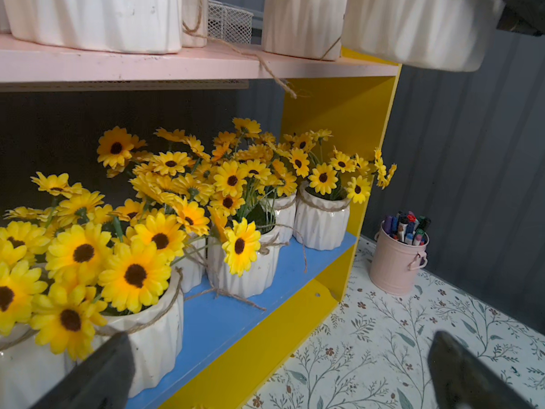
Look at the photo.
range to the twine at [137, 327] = 240 millimetres
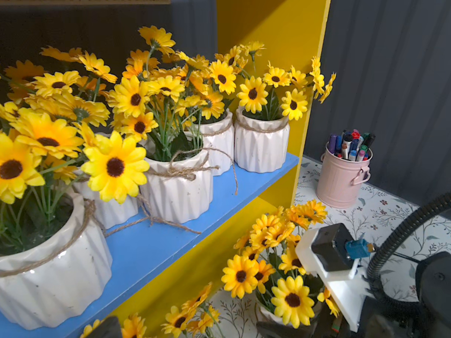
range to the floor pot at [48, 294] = 195 millimetres
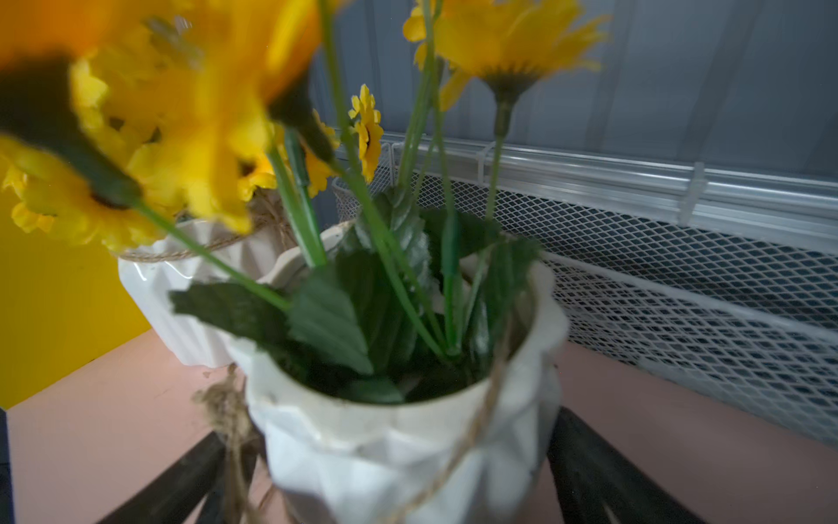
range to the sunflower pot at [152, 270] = 134 millimetres
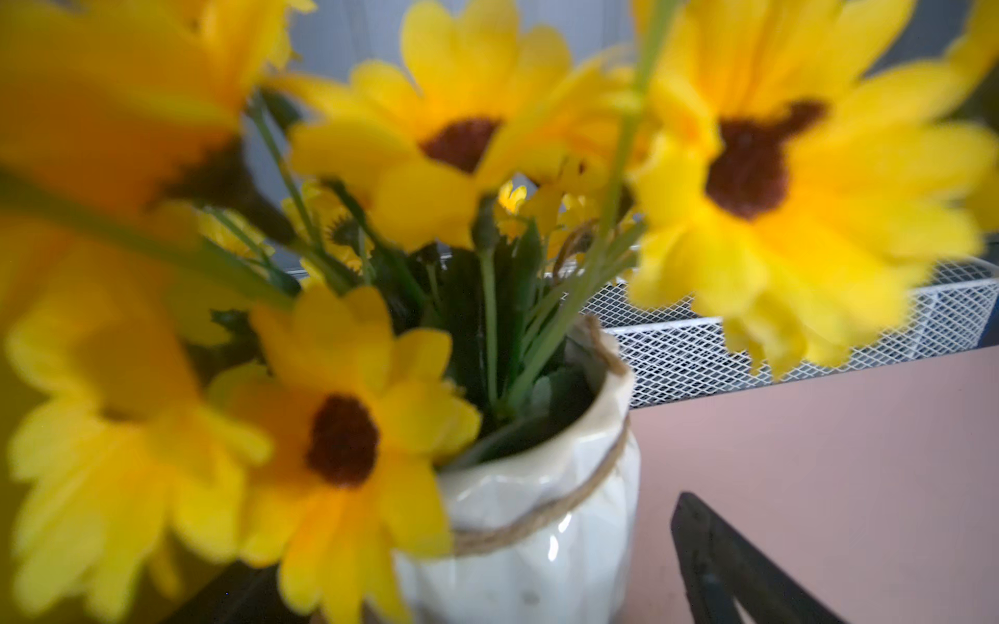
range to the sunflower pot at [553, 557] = 73 millimetres
